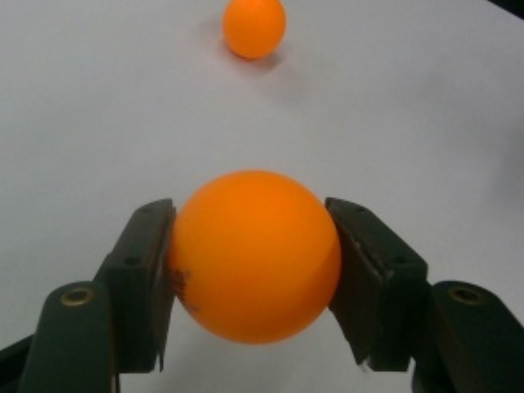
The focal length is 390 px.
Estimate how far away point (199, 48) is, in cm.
24.9
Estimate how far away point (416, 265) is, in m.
0.062
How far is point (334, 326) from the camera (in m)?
0.171
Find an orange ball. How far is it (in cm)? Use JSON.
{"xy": [254, 256], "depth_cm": 6.6}
